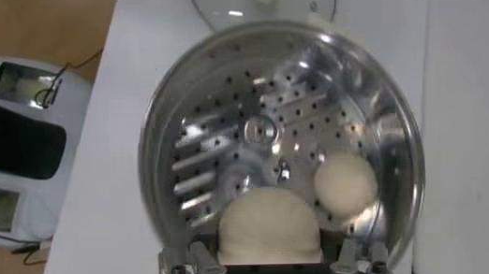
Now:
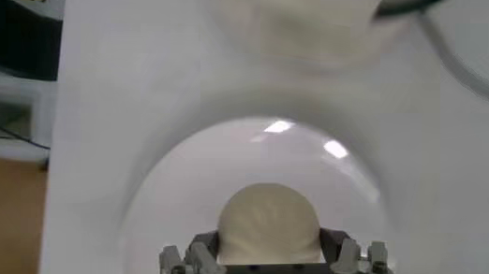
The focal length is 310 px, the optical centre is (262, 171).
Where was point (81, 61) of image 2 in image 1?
[68, 250]
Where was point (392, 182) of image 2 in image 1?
out of view
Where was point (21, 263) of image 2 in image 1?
out of view
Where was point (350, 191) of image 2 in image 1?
out of view
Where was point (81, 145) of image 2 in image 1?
out of view
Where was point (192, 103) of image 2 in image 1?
out of view
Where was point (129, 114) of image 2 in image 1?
out of view
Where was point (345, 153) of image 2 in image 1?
out of view
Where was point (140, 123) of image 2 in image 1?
out of view
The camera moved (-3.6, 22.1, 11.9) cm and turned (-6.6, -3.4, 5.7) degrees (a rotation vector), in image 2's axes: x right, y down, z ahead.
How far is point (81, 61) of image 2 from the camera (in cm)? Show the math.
Same point in image 1: (68, 250)
Lens distortion: small
With the camera's turn undone = (68, 250) rotated by (6.6, 3.4, -5.7) degrees = (104, 228)
Parallax in y = 228 - 61 = 167 px
Pixels from centre = 228 - 171 = 57 px
Depth = (focal length * move down - pixels from centre * move ahead) / parallax = (310 * 22.1 - 57 * 11.9) / 167 = (6851 - 678.3) / 167 = 6172.7 / 167 = 37.0 cm
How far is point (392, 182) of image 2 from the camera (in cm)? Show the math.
Same point in image 1: out of view, so can't triangulate
Depth: about 40.6 cm
